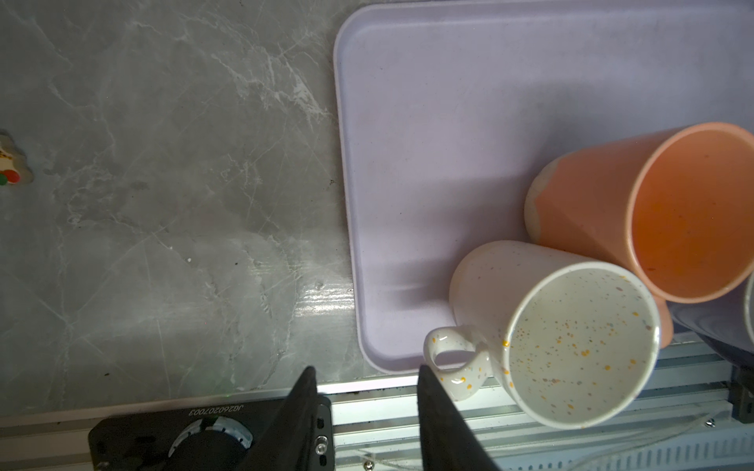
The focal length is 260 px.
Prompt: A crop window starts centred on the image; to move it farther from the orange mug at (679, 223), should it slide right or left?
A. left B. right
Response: A

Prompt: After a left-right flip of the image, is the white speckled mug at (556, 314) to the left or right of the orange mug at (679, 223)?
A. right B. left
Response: A

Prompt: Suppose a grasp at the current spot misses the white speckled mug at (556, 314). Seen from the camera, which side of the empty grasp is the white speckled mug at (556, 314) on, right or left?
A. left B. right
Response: B

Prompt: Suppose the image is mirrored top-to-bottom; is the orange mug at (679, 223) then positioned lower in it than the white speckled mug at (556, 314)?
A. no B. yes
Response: B

